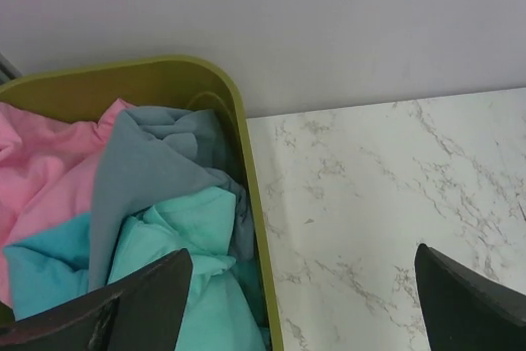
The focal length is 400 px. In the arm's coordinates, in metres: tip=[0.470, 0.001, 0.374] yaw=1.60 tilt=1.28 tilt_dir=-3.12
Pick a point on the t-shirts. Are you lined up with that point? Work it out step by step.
T-shirts: at (149, 188)
Going straight down, the gripper lands at: (302, 340)
Gap right in the image ~ -0.114 m
Gap up in the image ~ 0.090 m
Image right, in the arm's axes = (cos(yaw), sin(yaw)) = (cos(1.60), sin(1.60)) = (-0.029, 1.000)
Image up, in the arm's axes = (-sin(yaw), cos(yaw)) = (-1.000, -0.029)
Move = gap right * image right + gap up * image up = -0.114 * (-0.029, 1.000) + 0.090 * (-1.000, -0.029) = (-0.087, -0.117) m
New position = tip + move = (0.470, 0.001) + (-0.087, -0.117) = (0.383, -0.116) m
Length of the move = sqrt((-0.087)**2 + (-0.117)**2) = 0.146 m
Lined up (within 0.02 m)? 0.146 >= 0.02, so no
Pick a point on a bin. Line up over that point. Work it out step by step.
Bin: at (256, 218)
Going straight down, the gripper lands at: (302, 340)
Gap right in the image ~ -0.040 m
Gap up in the image ~ 0.091 m
Image right, in the arm's axes = (cos(yaw), sin(yaw)) = (cos(1.60), sin(1.60)) = (-0.029, 1.000)
Image up, in the arm's axes = (-sin(yaw), cos(yaw)) = (-1.000, -0.029)
Move = gap right * image right + gap up * image up = -0.040 * (-0.029, 1.000) + 0.091 * (-1.000, -0.029) = (-0.090, -0.043) m
New position = tip + move = (0.470, 0.001) + (-0.090, -0.043) = (0.380, -0.042) m
Length of the move = sqrt((-0.090)**2 + (-0.043)**2) = 0.100 m
Lined up before the move (within 0.02 m)? 0.100 >= 0.02, so no
